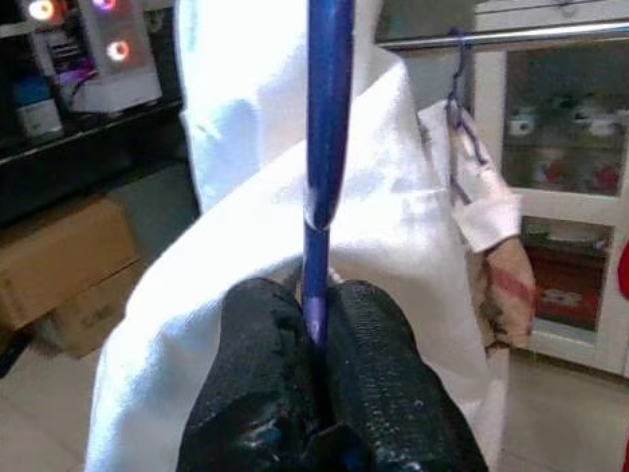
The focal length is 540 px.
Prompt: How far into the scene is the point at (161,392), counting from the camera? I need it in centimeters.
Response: 11.1

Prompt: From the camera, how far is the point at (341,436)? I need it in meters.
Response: 0.060

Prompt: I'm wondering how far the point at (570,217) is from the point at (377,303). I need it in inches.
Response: 45.9

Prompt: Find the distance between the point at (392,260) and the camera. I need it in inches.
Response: 4.9

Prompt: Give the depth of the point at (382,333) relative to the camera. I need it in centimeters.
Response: 7.4

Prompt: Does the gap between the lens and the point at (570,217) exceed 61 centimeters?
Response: Yes.

